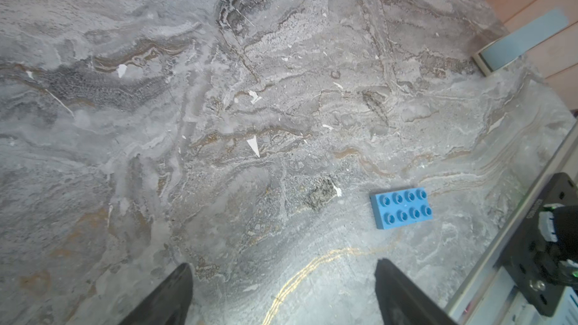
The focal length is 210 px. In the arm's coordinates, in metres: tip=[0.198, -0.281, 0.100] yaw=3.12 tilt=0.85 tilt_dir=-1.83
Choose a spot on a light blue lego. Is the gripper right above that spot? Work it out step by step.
Light blue lego: pixel (401, 208)
Spot straight below the gripper: (256, 253)
Offset right in the picture ≈ 0.143 m
Offset up in the picture ≈ 0.036 m
Picture right, in the arm's axes = (cos(yaw), sin(yaw)) = (cos(3.12), sin(3.12)) = (-1.000, 0.022)
Picture up, in the arm's axes = (-sin(yaw), cos(yaw)) = (-0.022, -1.000)
Move = offset right · picture right + offset up · picture up = 0.143 · (-1.000, 0.022) + 0.036 · (-0.022, -1.000) = (-0.144, -0.033) m
Target = tip + move = (0.198, -0.281) + (-0.144, -0.033) = (0.054, -0.314) m
Distance to move = √((-0.144)² + (-0.033)²) = 0.148 m
Lined up (within 0.02 m)? 0.148 ≥ 0.02, so no
